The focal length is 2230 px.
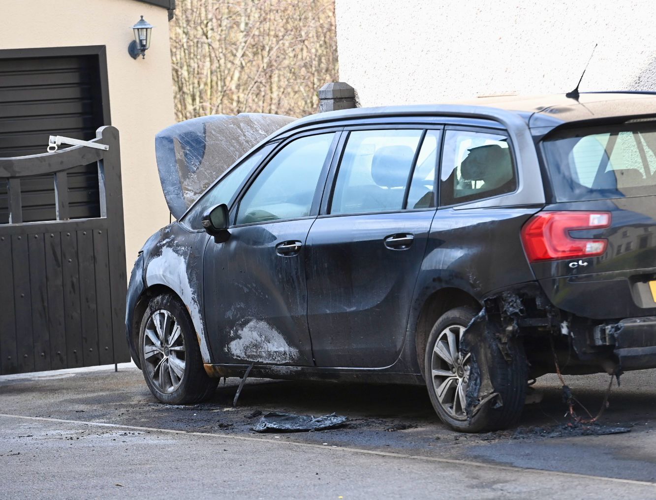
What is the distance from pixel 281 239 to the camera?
12.8 meters

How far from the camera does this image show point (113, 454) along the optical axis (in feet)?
36.5

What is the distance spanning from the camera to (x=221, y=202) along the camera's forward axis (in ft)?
46.3

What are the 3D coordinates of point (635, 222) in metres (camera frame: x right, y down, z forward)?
(1.44, -0.13, 10.50)

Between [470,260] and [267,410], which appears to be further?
[267,410]

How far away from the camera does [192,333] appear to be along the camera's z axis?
46.3ft

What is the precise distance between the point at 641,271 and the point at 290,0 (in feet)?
123

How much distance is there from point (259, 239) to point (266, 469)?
3275 mm

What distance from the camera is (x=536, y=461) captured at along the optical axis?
975 cm

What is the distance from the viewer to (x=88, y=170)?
25227 millimetres

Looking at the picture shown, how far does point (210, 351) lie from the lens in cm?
1381

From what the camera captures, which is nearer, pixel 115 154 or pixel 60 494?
pixel 60 494

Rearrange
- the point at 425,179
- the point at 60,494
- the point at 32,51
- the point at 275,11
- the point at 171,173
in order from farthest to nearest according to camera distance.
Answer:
1. the point at 275,11
2. the point at 32,51
3. the point at 171,173
4. the point at 425,179
5. the point at 60,494

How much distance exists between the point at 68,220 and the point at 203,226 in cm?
393

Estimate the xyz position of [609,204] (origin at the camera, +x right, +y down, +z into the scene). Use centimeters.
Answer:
(133, -21, 1051)

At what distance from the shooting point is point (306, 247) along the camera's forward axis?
40.9 ft

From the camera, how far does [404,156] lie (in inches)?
470

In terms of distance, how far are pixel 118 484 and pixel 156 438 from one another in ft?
7.15

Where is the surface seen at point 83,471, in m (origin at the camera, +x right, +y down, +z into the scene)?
(-1.14, 1.03, 10.38)

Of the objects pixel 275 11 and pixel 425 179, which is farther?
pixel 275 11

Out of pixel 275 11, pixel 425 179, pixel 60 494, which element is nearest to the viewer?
pixel 60 494

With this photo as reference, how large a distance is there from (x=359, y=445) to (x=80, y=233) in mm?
7118

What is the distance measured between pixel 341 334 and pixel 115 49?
1372cm
